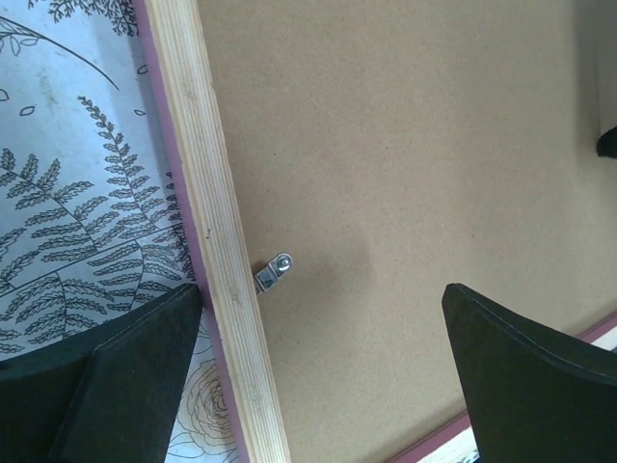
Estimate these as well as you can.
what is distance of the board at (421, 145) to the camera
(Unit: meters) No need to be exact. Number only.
0.19
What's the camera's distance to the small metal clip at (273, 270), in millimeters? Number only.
164
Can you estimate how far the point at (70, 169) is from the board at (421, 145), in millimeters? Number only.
142
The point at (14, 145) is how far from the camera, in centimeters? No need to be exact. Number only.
13
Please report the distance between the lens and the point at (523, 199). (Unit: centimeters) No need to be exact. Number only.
23
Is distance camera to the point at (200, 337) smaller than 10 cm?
No
